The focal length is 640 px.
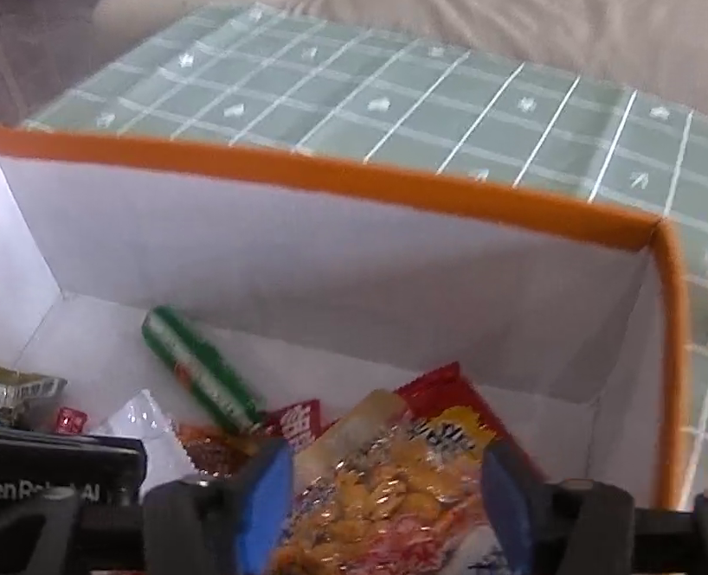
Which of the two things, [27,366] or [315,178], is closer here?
[315,178]

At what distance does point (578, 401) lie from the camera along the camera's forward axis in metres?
0.272

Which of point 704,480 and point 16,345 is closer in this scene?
point 704,480

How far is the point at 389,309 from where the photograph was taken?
0.267 metres

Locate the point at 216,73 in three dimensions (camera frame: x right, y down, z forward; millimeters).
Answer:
(-114, -175, 504)

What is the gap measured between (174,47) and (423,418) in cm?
44.6

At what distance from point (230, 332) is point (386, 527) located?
15.1 centimetres

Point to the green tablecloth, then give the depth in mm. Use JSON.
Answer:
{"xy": [486, 105], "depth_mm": 448}

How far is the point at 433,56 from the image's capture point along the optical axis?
1.652ft

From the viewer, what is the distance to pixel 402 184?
218 millimetres

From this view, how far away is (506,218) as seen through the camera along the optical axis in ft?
0.700

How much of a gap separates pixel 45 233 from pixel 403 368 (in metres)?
0.191

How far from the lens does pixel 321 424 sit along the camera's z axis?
267mm

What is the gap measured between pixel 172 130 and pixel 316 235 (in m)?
0.253

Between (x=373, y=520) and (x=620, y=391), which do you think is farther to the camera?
(x=620, y=391)

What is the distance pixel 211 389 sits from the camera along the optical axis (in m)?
0.272

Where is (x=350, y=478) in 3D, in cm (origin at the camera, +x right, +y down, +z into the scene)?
(-0.2, 6.3, 20.9)

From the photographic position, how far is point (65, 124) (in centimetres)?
47.2
